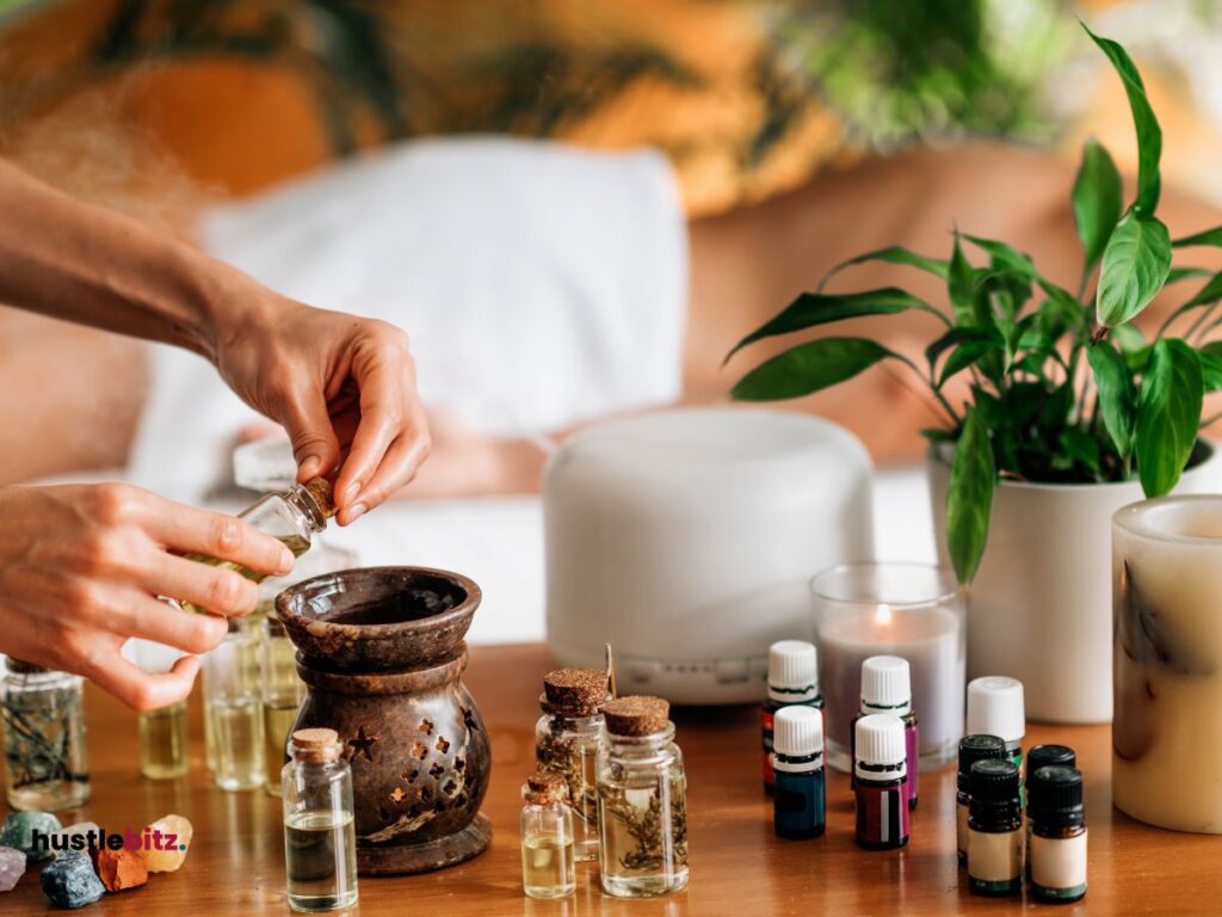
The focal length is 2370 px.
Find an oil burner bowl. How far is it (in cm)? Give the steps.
Pixel: (396, 707)
Edges: (362, 570), (438, 866)
Span in the image = √((438 - 362)² + (866 - 570)²) = 306 px
Actual span ≈ 12.7 cm
Depth = focal length × actual span / span in the image = 2370 × 12.7 / 306 = 98.4 cm
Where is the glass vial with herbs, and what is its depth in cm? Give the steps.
Pixel: (642, 800)
Edges: (637, 697), (647, 896)
Span in the image = √((647 - 637)² + (896 - 697)²) = 199 px
Actual span ≈ 8.1 cm
Depth = focal length × actual span / span in the image = 2370 × 8.1 / 199 = 96.5 cm
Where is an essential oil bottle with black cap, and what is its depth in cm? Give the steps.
Pixel: (995, 829)
Edges: (995, 758), (995, 896)
Span in the image = 896 - 758 = 138 px
Actual span ≈ 5.6 cm
Depth = focal length × actual span / span in the image = 2370 × 5.6 / 138 = 96.2 cm
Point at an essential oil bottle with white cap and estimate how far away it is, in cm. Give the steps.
Pixel: (788, 690)
Edges: (764, 792), (801, 640)
Span in the image = √((801 - 764)² + (792 - 640)²) = 156 px
Actual span ≈ 7.0 cm
Depth = focal length × actual span / span in the image = 2370 × 7.0 / 156 = 106.3 cm
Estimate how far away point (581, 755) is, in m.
1.016
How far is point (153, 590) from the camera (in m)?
0.920
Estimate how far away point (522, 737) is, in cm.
116.7
